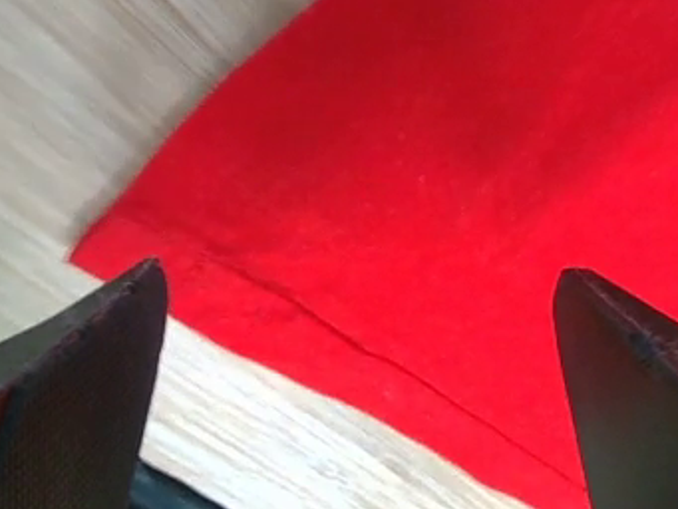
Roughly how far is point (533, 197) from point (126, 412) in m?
0.10

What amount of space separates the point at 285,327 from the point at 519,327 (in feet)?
0.20

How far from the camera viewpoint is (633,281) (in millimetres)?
198

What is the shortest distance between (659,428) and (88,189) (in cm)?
12.3

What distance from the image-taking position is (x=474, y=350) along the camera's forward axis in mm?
207

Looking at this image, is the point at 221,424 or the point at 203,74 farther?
the point at 221,424

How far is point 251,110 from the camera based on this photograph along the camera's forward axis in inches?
6.33

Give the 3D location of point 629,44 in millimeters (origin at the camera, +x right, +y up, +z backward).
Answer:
(61, 44, -159)

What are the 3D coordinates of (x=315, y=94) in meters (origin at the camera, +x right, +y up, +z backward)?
(-0.005, 0.033, -0.160)

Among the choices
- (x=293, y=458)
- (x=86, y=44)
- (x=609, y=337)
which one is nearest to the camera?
(x=609, y=337)

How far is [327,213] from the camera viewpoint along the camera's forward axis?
17.7 cm

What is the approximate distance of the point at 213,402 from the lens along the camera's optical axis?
8.25 inches

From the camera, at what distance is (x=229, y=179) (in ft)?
0.56

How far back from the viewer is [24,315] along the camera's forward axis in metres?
0.19

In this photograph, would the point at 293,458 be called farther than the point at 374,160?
Yes

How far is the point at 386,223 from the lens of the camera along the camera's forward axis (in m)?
0.18

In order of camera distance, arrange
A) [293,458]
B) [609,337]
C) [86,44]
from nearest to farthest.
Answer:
[609,337] < [86,44] < [293,458]

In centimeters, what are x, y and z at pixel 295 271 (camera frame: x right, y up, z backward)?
(-1.0, -0.4, -18.6)

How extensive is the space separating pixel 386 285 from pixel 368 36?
0.208 ft

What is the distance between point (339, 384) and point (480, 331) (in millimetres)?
40

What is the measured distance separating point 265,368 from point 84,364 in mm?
97

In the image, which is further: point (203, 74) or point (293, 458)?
point (293, 458)

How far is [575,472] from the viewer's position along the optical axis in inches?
9.50
